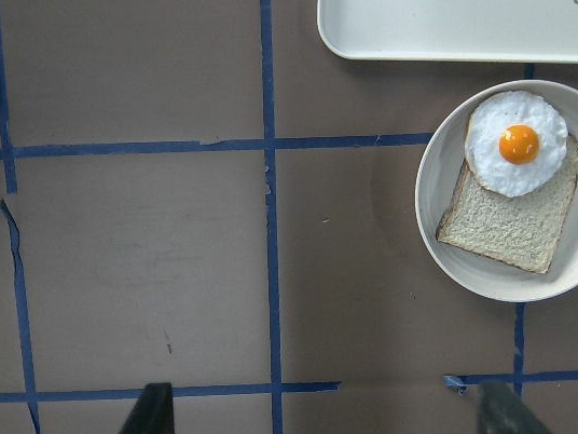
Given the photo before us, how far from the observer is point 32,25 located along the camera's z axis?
44.4 centimetres

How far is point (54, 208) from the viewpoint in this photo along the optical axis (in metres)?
0.47

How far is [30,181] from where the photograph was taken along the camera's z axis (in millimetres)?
462

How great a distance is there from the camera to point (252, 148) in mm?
464

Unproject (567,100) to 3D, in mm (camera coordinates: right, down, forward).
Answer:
(247, -103, 445)

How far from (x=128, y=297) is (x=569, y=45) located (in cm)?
47.3

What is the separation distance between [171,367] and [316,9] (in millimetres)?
364

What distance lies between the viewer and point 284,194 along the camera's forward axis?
18.53 inches

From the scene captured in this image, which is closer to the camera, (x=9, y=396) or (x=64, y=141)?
(x=64, y=141)

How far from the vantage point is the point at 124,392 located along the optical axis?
0.49 m

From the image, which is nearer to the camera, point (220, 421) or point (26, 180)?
point (26, 180)

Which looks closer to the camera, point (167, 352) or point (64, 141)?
point (64, 141)

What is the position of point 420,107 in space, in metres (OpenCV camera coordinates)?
(0.121, -0.101, 0.464)

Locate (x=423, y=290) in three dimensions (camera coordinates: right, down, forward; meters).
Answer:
(0.130, 0.072, 0.487)

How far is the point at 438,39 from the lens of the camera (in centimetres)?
45.4

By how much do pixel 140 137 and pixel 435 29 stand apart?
0.28m

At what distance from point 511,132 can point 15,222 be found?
18.05 inches

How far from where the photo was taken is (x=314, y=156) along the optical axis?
1.531 feet

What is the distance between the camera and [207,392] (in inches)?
19.47

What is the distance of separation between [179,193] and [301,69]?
0.527 feet

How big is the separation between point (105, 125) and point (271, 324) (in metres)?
0.24
